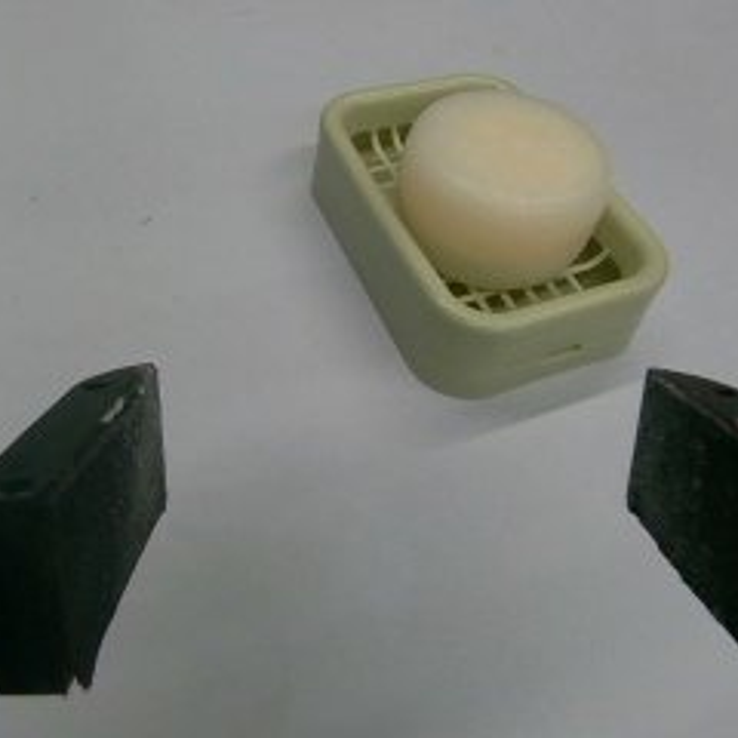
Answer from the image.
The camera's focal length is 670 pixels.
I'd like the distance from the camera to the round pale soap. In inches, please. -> 7.7
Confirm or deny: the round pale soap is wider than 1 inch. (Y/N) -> Y
